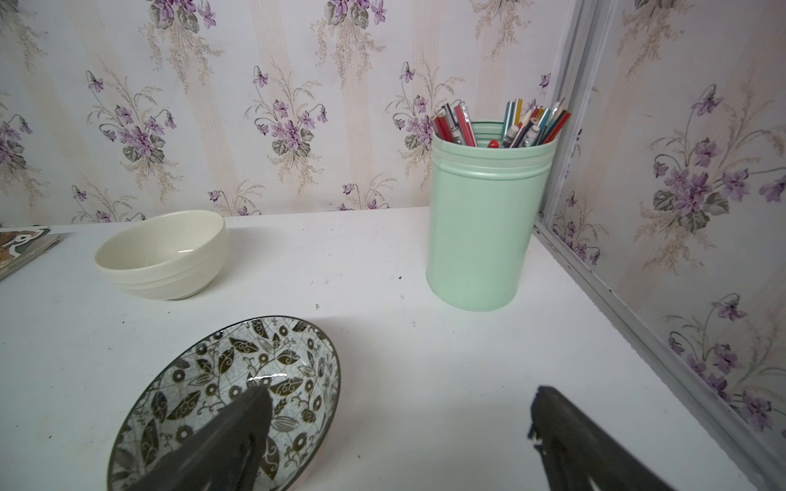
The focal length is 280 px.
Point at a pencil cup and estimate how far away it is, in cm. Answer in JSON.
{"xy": [487, 183], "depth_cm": 21.8}
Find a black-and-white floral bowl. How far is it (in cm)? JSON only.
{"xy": [276, 352], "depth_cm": 21.5}
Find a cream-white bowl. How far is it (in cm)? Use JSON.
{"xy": [148, 251], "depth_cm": 32.5}
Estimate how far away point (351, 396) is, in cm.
21.7
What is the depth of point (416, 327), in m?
0.271
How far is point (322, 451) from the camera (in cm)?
18.7
